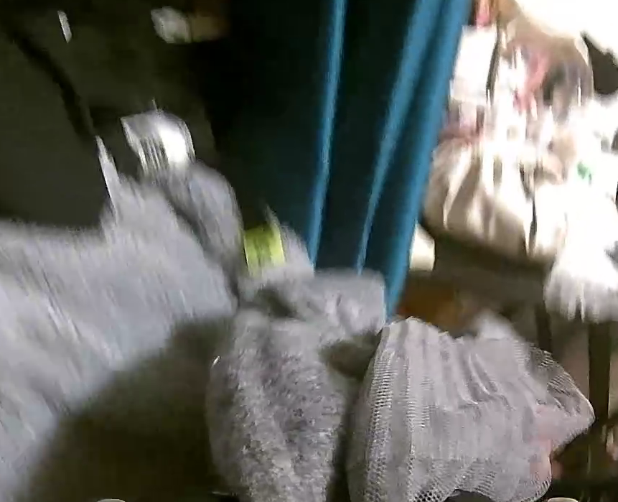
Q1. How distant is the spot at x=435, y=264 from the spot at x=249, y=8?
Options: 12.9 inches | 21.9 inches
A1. 12.9 inches

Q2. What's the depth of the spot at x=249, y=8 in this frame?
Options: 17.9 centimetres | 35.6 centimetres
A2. 35.6 centimetres

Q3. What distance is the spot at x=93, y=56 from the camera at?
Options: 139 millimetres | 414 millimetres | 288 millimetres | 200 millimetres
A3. 288 millimetres

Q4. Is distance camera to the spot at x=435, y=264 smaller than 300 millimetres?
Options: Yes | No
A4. No

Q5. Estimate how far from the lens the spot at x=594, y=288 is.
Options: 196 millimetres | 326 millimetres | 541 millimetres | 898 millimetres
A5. 541 millimetres

